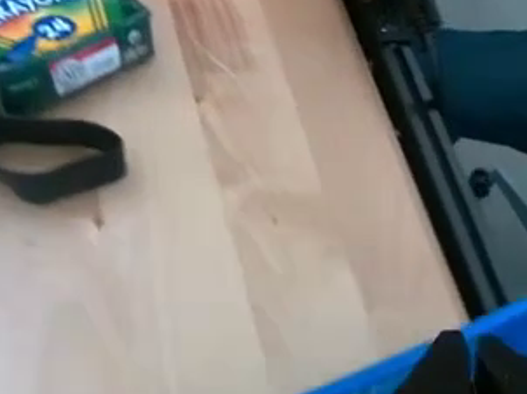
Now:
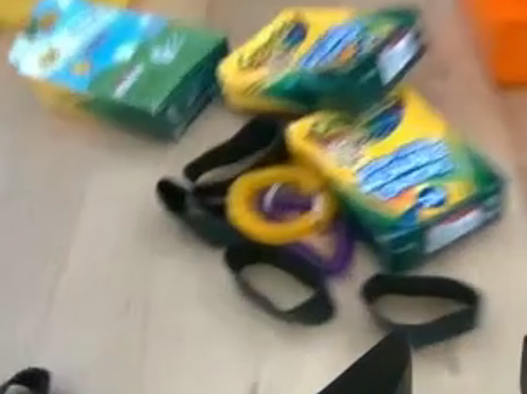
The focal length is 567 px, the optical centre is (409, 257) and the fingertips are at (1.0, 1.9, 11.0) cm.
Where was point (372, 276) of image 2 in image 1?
out of view
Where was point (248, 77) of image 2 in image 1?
out of view
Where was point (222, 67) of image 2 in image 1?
out of view
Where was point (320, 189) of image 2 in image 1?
out of view
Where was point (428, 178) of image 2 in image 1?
[47, 5]
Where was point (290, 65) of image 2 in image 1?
out of view
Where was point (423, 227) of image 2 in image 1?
[44, 62]
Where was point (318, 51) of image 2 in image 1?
out of view
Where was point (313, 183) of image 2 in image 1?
out of view
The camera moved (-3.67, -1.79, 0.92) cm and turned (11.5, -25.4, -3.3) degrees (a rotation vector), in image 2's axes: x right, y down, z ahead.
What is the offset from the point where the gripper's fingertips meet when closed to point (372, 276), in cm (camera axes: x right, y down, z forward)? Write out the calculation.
Match in image 1: out of view, so can't triangulate
Depth by eye ≈ 26.0 cm
Right of the camera = (x - centre x) * depth / focal length = (372 - 409) * 26.0 / 567 = -1.7 cm
Down from the camera = (y - centre y) * depth / focal length = (276 - 257) * 26.0 / 567 = 0.9 cm
Offset = (right, down, depth) - fingertips = (-1.7, 0.9, 26.0) - (1.0, 1.9, 11.0) = (-2.7, -1.0, 15.0) cm
Between the fingers? no
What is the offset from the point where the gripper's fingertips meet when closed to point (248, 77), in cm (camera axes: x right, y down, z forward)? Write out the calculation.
Match in image 1: out of view, so can't triangulate
Depth by eye ≈ 30.9 cm
Right of the camera = (x - centre x) * depth / focal length = (248 - 409) * 30.9 / 567 = -8.8 cm
Down from the camera = (y - centre y) * depth / focal length = (77 - 257) * 30.9 / 567 = -9.8 cm
Offset = (right, down, depth) - fingertips = (-8.8, -9.8, 30.9) - (1.0, 1.9, 11.0) = (-9.8, -11.7, 19.9) cm
Between the fingers? no
